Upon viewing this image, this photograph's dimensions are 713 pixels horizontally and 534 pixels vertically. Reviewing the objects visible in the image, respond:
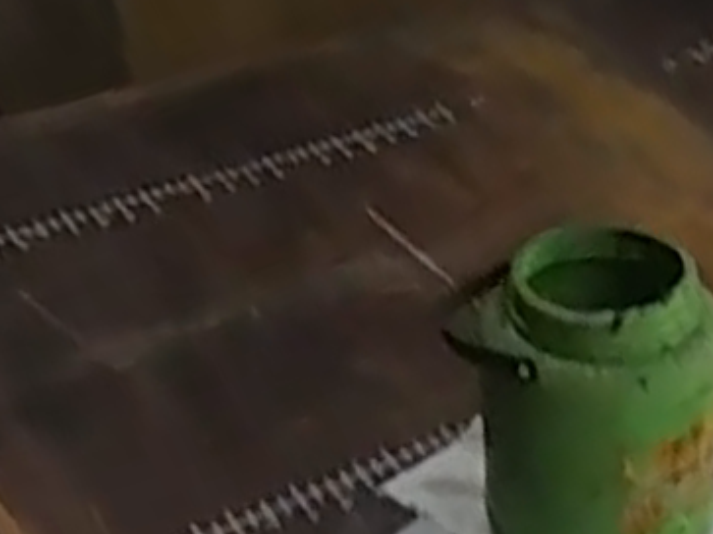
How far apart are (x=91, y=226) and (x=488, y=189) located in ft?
1.43

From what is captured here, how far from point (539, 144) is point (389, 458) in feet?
2.13

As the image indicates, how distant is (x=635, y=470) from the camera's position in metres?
0.94

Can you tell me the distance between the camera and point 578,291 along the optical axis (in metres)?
1.00

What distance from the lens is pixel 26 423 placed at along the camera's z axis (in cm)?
131.6

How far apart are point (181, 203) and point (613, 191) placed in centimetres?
49.1

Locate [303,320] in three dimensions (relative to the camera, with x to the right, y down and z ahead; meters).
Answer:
(-0.046, 0.049, 1.389)

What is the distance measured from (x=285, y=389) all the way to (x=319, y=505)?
0.14 m

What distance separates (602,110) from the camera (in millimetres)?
1727

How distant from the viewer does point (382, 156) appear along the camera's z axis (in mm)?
1712

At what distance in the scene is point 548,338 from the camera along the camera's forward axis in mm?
978

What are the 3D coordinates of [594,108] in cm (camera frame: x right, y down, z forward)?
(26.8, -17.9, 171.7)

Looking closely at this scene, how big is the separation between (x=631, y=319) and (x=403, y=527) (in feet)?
0.91

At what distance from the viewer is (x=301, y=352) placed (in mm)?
1294

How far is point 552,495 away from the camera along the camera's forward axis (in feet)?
3.20

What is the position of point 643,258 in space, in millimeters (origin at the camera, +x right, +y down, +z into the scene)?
(184, -7, 970)

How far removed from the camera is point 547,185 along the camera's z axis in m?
1.75

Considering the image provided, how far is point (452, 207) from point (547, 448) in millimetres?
820
